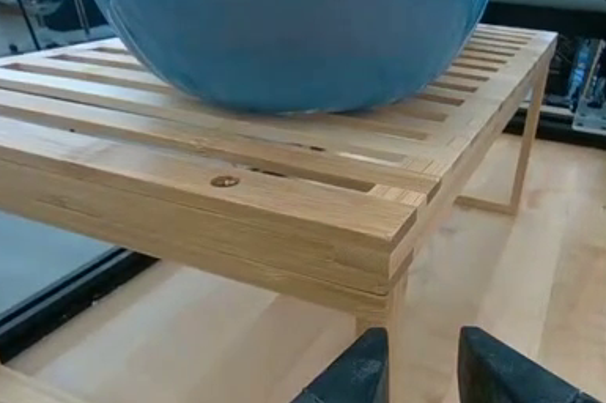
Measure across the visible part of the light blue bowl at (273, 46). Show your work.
Actual size ≈ 12.9 cm
Edge pixels: (129, 47), (460, 47)
Size in the image = 460 − 129 = 331 px
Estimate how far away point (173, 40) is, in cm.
17.7
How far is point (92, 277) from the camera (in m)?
0.370
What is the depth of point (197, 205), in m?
0.145
